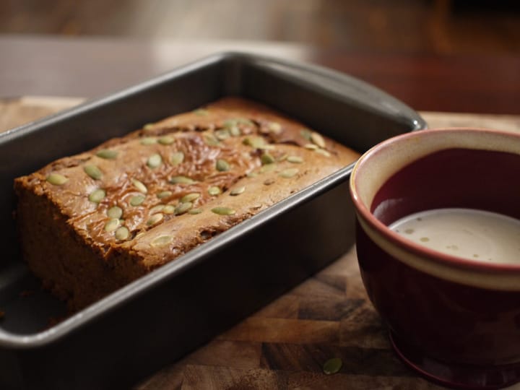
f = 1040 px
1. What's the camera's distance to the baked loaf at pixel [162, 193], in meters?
0.536 m
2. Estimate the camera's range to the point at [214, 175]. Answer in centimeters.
54.8 cm
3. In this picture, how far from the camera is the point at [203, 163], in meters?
0.557 m
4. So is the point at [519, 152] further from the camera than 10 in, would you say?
yes
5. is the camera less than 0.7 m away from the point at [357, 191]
yes
